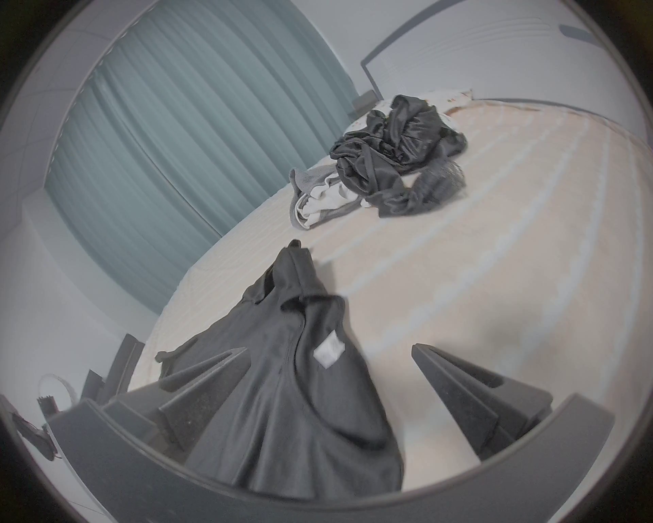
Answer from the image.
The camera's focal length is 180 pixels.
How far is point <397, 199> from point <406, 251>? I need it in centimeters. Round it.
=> 10 cm
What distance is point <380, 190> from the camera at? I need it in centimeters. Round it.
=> 28 cm
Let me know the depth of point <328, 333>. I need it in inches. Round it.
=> 7 in
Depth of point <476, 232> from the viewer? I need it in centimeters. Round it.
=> 15 cm
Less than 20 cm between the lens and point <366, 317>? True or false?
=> true
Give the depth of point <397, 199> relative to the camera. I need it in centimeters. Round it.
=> 25 cm
